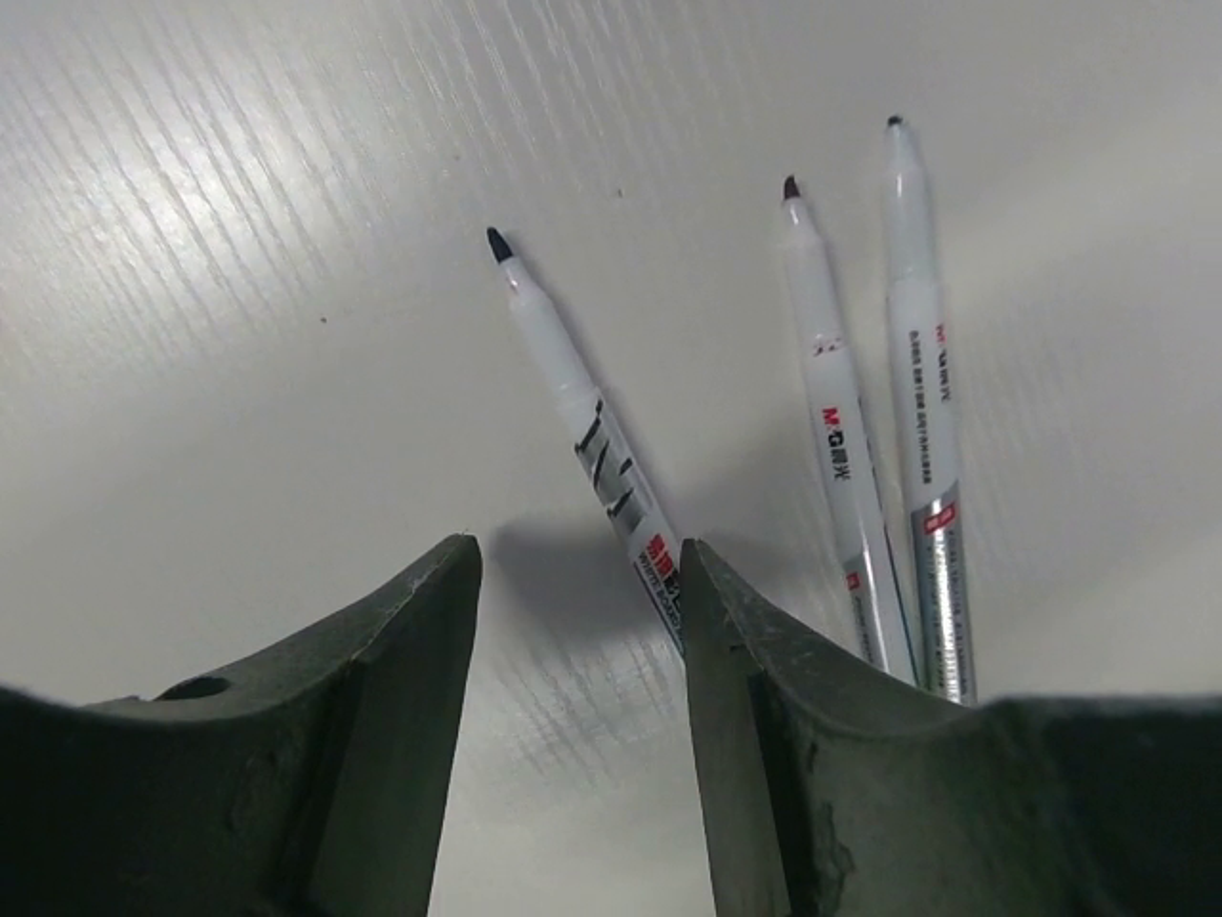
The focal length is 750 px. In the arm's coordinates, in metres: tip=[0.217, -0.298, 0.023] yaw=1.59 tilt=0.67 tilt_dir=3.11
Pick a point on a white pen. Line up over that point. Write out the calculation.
White pen: at (625, 495)
Spot straight below the gripper: (613, 543)
Gap right in the image ≈ 0.002 m
Gap up in the image ≈ 0.011 m
Image right, in the arm's axes = (cos(yaw), sin(yaw)) = (cos(1.59), sin(1.59)) = (-0.019, 1.000)
Image up, in the arm's axes = (-sin(yaw), cos(yaw)) = (-1.000, -0.019)
Move = gap right × image right + gap up × image up = 0.002 × (-0.019, 1.000) + 0.011 × (-1.000, -0.019) = (-0.011, 0.002) m
New position = tip + move = (0.217, -0.298) + (-0.011, 0.002) = (0.206, -0.296) m
Distance to move = √((-0.011)² + 0.002²) = 0.011 m
Lined up to begin with (within 0.02 m)? 0.011 < 0.02, so yes
